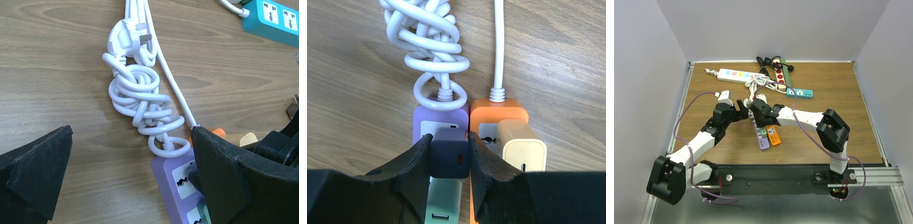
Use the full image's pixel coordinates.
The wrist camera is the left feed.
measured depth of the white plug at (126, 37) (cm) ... 21.1
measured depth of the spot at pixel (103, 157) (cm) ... 24.3
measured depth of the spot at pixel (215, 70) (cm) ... 33.3
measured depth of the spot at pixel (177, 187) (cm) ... 24.1
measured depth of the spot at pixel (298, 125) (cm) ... 16.6
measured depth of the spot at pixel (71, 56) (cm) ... 24.2
